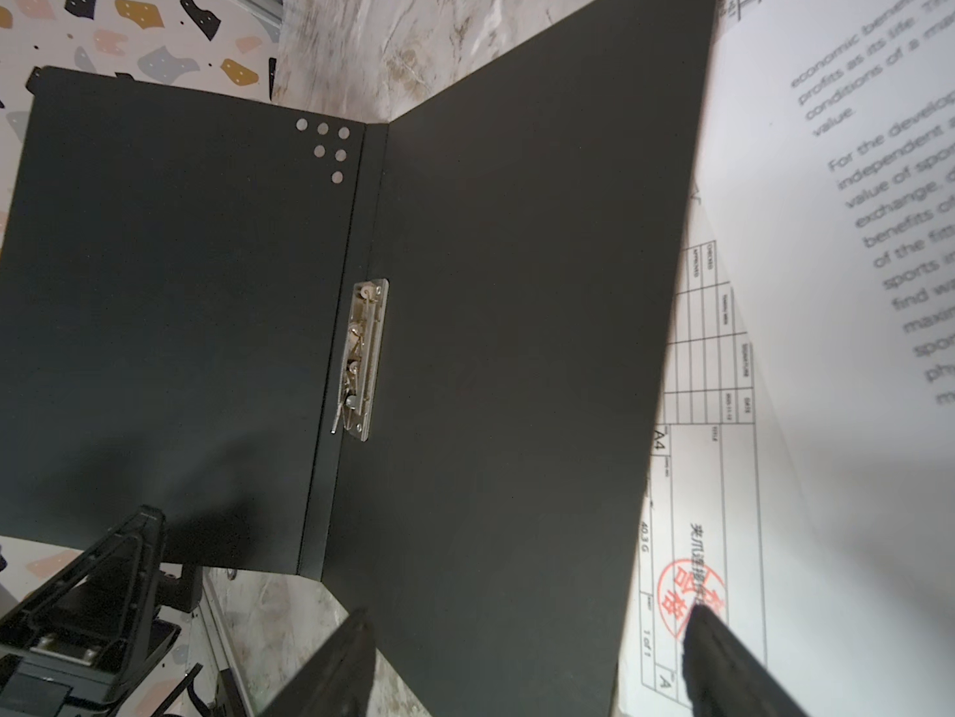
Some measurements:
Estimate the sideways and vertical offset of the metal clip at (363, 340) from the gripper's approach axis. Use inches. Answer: It's 4.2 in left and 0.9 in down in the gripper's frame.
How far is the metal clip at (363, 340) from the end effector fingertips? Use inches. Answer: That's about 9.4 in.
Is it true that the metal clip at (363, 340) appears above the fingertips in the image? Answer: Yes.
